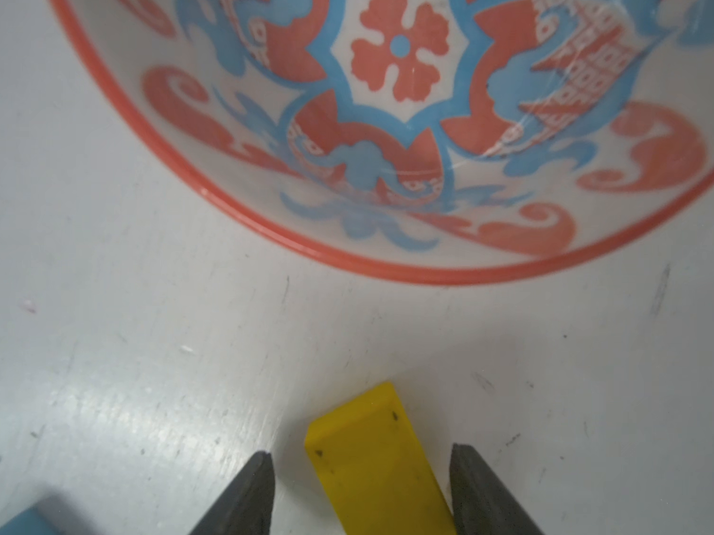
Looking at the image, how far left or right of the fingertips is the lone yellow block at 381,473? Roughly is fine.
right 7mm
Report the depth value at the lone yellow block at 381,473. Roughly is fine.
approximately 88mm
